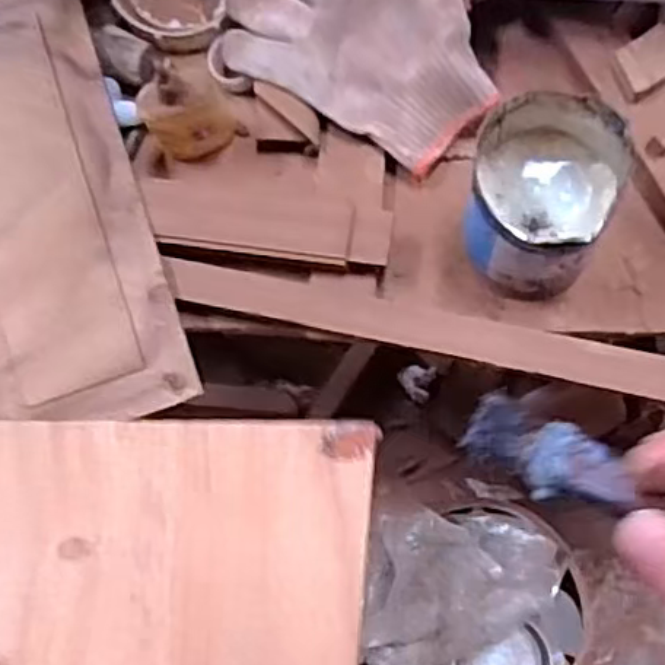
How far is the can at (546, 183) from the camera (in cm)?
49.8
